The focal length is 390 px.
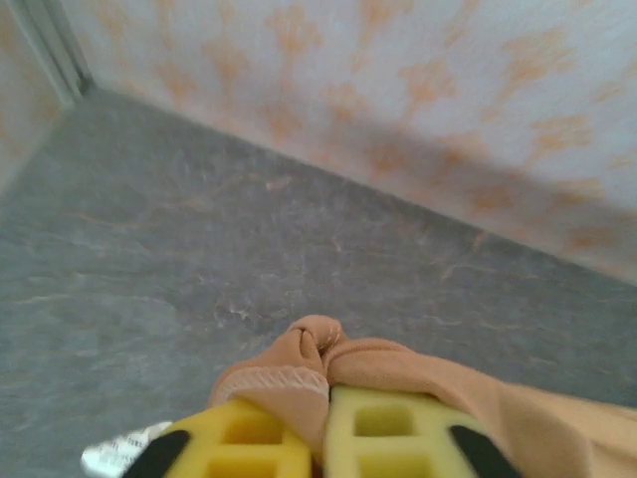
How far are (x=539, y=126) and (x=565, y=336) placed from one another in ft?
0.85

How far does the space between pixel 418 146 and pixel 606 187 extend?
0.675 ft

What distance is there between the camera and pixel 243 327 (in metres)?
0.41

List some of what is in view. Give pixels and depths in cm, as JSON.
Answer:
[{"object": "bunched orange hem", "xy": [299, 383], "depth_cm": 6.8}]

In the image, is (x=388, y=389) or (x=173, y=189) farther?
(x=173, y=189)

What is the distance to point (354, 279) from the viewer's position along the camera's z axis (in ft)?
1.51

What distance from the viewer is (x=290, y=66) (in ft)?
1.37

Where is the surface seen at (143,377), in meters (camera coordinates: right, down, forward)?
(-0.165, 0.134, 0.379)

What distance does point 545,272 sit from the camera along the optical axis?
0.51m

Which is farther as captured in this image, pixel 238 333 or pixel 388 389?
pixel 238 333

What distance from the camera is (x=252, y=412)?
0.220 ft

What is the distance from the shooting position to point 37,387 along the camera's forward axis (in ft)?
1.18

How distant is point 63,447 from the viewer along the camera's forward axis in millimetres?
345

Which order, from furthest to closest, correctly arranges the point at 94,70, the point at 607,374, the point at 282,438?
the point at 94,70, the point at 607,374, the point at 282,438

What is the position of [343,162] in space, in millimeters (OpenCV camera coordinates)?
(40, -101, 514)

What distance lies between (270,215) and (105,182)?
7.77 inches

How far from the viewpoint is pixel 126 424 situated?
0.36 metres

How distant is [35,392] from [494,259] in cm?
52.5
